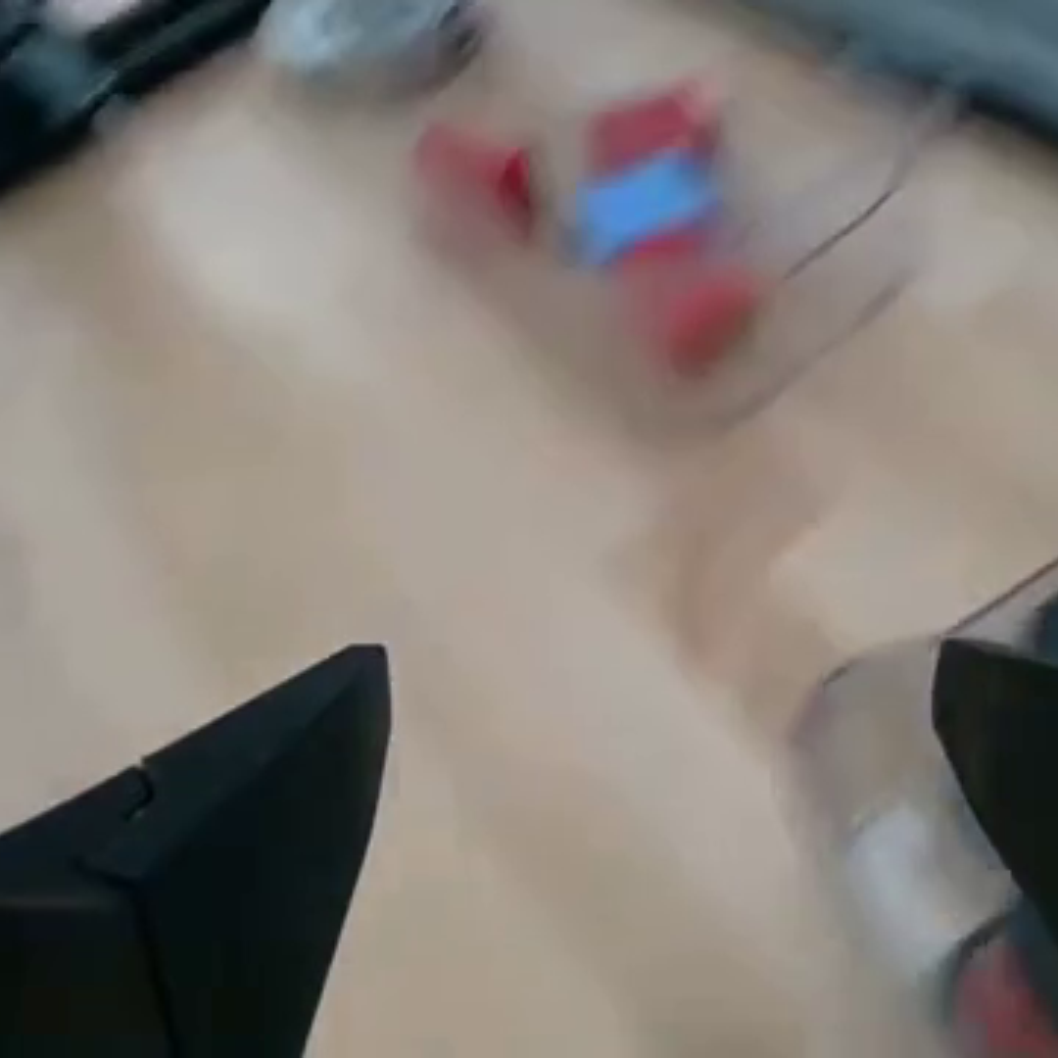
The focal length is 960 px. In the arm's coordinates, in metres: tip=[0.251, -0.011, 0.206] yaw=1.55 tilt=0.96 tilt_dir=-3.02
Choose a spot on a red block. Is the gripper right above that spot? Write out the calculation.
Red block: pixel (474, 166)
Spot straight below the gripper: (758, 983)
Offset right in the image ≈ -0.096 m
Offset up in the image ≈ 0.341 m
Image right, in the arm's axes = (cos(yaw), sin(yaw)) = (cos(1.55), sin(1.55)) = (0.021, 1.000)
Image up, in the arm's axes = (-sin(yaw), cos(yaw)) = (-1.000, 0.021)
Move = offset right · image right + offset up · image up = -0.096 · (0.021, 1.000) + 0.341 · (-1.000, 0.021) = (-0.343, -0.089) m
Goal = tip + move = (0.251, -0.011) + (-0.343, -0.089) = (-0.092, -0.100) m
Distance to move = √((-0.343)² + (-0.089)²) = 0.354 m
Lined up (within 0.02 m)? 0.354 ≥ 0.02, so no
